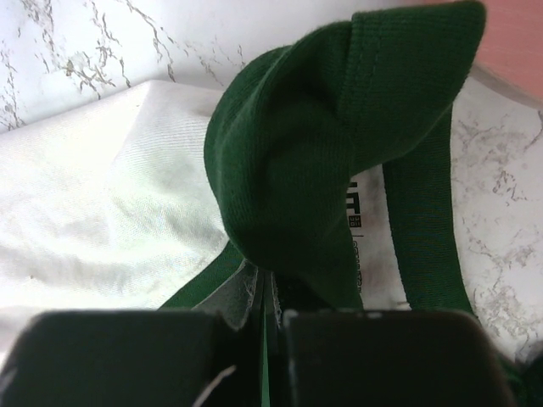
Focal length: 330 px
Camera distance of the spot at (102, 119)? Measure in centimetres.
Looks like 15.1 centimetres.

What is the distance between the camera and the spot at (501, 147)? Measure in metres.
Roughly 0.120 metres from the viewpoint.

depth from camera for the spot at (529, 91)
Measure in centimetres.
Maybe 11.2 centimetres.

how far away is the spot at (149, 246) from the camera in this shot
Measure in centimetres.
About 16.2 centimetres.

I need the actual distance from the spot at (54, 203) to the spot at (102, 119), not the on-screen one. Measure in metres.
I'd say 0.057 metres.

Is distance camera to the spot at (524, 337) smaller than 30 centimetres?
yes

